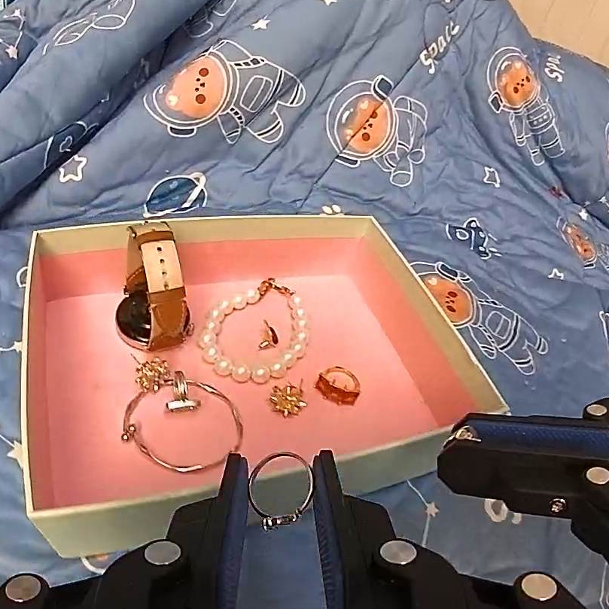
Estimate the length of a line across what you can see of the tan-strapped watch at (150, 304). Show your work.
Actual size ≈ 6.1 cm
Edges: (136, 225), (158, 350)
Apparent size = √((158 − 136)² + (350 − 225)²) = 127 px
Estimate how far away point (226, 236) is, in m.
0.252
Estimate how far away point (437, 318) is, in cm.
23.1
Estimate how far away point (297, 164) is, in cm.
34.1
